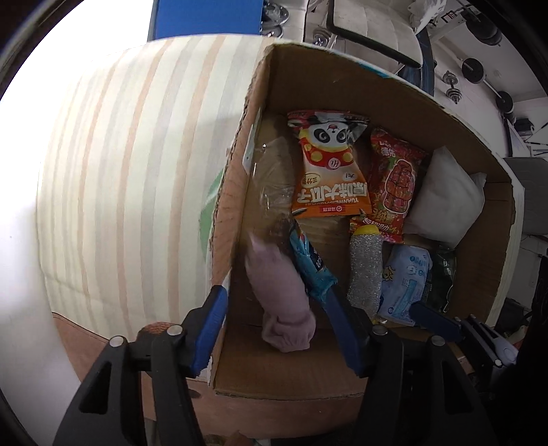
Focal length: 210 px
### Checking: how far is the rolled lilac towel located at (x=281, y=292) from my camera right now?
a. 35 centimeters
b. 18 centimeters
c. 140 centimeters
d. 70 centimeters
b

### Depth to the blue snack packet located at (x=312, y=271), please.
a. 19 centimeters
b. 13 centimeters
a

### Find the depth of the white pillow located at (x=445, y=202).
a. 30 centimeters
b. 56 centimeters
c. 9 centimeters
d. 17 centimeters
d

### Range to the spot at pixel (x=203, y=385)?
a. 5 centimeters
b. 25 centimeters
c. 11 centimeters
b

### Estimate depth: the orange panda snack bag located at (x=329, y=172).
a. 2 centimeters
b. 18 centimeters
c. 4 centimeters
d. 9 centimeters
b

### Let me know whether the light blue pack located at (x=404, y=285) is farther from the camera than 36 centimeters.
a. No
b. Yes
a

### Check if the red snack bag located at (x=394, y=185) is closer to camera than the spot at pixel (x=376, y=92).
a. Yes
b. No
b

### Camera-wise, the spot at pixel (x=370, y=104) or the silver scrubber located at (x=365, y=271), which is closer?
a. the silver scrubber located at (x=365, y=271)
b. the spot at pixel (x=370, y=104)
b

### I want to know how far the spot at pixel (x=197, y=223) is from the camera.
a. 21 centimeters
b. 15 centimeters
a

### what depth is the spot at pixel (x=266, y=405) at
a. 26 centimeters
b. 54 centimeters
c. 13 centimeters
a

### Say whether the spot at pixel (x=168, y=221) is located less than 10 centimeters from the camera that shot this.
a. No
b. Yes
a

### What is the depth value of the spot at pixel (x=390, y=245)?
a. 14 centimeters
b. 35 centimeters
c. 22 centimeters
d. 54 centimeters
c

